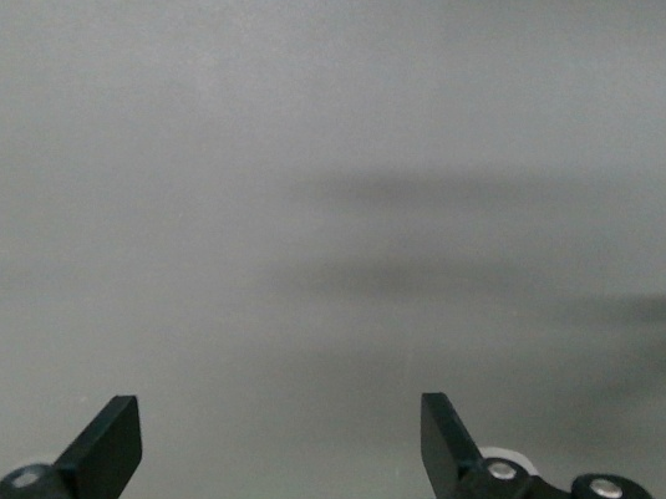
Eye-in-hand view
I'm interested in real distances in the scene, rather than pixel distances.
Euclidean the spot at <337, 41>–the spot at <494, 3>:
14.3 centimeters
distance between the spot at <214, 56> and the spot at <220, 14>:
3.7 centimeters
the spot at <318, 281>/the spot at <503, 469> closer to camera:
the spot at <503, 469>
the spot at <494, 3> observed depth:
43.0 centimeters
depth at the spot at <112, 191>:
47.9 centimeters
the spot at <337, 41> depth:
43.8 centimeters
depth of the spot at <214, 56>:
44.0 centimeters
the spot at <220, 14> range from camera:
42.8 centimeters
